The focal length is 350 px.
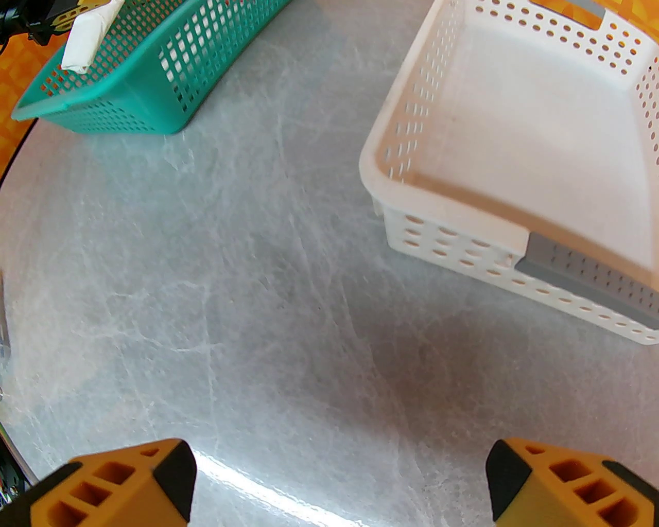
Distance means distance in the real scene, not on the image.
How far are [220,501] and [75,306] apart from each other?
0.193 m

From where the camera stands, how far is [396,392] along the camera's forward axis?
0.571 ft

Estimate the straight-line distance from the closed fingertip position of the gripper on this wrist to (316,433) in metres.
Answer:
0.091

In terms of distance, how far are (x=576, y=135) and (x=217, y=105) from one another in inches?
11.56

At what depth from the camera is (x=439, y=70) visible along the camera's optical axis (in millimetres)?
187

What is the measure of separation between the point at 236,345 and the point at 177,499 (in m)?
0.122

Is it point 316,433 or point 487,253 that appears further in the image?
point 316,433

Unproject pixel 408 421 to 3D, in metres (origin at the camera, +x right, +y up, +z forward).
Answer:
(0.040, -0.073, 0.169)

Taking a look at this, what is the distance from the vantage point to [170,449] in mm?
78

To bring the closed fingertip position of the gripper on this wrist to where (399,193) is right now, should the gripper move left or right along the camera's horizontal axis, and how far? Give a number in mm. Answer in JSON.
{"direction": "right", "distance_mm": 20}

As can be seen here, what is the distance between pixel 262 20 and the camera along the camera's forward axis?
0.862ft

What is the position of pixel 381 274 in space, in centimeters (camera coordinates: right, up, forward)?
(2.7, 0.5, 19.2)

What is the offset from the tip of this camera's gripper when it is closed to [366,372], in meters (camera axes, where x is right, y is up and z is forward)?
(0.016, 0.001, 0.090)

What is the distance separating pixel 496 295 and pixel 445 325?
3.5 cm

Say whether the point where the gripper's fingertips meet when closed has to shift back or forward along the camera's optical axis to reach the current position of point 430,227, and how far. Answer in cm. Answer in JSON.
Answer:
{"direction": "forward", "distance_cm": 4.9}

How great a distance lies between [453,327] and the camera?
0.584 feet

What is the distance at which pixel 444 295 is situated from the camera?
7.22 inches

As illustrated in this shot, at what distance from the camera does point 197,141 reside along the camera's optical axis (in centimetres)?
24.3

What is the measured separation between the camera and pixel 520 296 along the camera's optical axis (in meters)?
0.176

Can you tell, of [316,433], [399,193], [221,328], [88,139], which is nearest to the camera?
[399,193]

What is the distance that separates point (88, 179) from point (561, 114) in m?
0.430

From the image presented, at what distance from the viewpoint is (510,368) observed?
0.546 feet

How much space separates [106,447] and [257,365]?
147 mm

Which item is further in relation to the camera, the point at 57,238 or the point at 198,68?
the point at 57,238

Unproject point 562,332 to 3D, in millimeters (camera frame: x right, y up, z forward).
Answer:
(134, -29, 165)

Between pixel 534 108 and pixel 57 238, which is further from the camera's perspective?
pixel 57 238

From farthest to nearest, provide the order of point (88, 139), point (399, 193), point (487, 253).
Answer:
point (88, 139), point (487, 253), point (399, 193)
